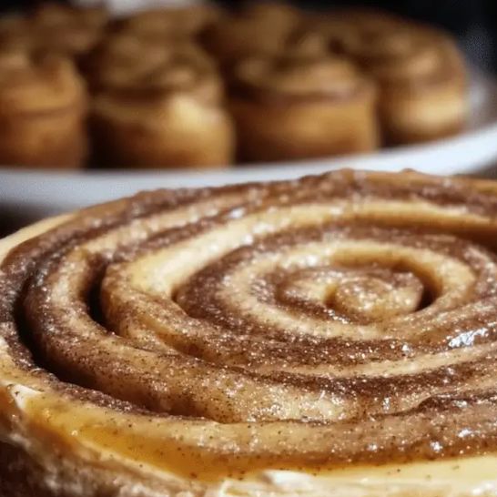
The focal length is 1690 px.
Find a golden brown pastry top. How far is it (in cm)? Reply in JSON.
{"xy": [297, 78], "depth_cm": 85.9}
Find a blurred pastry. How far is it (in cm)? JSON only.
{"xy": [301, 108], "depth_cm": 85.3}
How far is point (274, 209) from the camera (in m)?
0.608
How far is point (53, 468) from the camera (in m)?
0.502
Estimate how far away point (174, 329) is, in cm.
54.2
